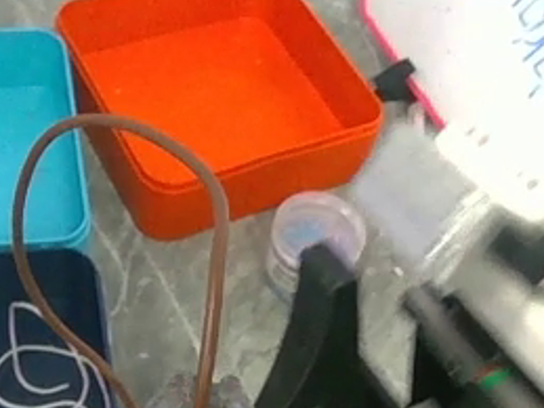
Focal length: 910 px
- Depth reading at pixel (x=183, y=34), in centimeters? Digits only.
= 73.5
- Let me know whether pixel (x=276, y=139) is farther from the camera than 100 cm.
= No
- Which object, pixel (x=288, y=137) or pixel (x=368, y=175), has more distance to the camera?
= pixel (x=288, y=137)
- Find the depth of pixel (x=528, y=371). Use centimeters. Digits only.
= 22.9
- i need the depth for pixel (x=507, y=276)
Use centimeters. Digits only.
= 21.0
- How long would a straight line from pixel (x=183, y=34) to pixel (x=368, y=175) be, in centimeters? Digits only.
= 53.2
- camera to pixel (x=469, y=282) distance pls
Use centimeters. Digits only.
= 21.5
